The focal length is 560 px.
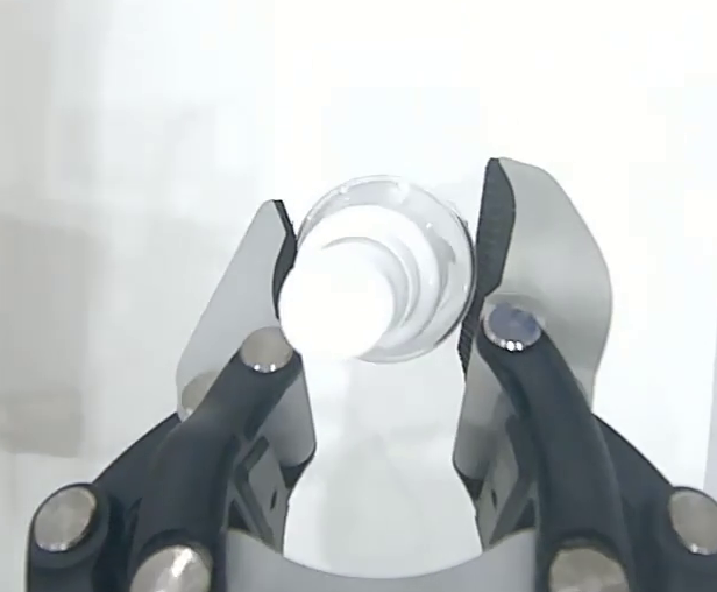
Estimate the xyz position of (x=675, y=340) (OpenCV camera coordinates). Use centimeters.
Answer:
(12.4, 2.1, 21.9)

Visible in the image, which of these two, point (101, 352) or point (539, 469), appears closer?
point (539, 469)

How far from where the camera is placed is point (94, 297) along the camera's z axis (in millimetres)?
285

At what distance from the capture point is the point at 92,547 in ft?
0.248

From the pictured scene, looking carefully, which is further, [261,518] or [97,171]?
[97,171]

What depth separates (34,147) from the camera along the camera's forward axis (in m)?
0.282

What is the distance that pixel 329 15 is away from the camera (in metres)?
0.231

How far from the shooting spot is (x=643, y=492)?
0.076 meters

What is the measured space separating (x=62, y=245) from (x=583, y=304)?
10.45 inches

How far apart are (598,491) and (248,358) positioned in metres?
0.052

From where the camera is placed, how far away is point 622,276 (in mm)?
220

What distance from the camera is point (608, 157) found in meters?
0.213

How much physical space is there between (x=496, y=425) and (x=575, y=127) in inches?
6.50

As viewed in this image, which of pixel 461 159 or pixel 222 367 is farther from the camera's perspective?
pixel 461 159

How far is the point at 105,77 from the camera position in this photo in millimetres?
265

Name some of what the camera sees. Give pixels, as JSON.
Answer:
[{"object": "clear bottle", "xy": [380, 280]}]

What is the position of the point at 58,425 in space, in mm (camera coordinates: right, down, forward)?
(-144, 63, 301)

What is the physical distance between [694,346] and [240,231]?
0.644 feet
